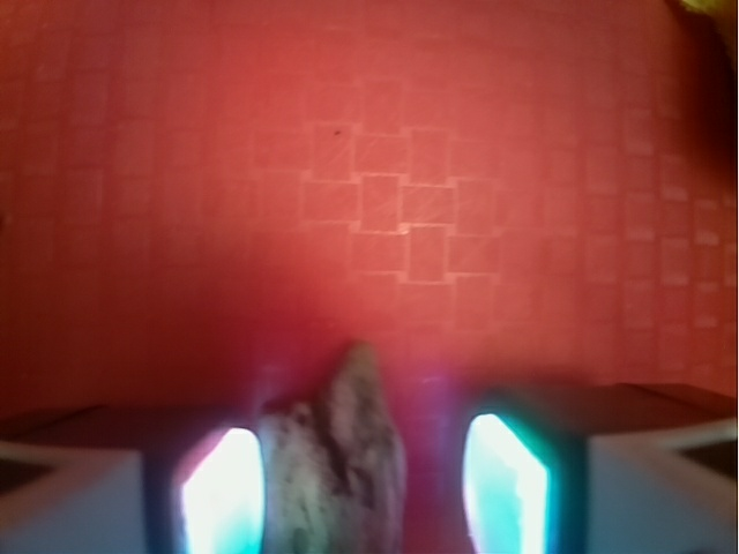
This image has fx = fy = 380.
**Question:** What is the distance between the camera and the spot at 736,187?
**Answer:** 8.3 cm.

